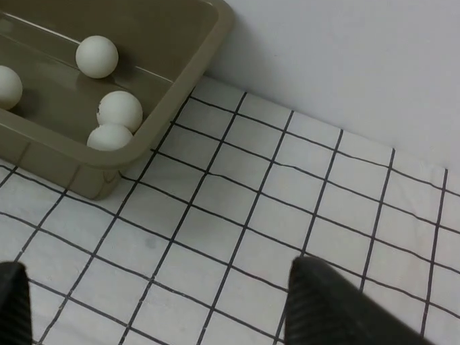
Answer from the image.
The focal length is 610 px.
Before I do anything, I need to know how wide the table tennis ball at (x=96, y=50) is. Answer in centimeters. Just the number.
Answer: 4.0
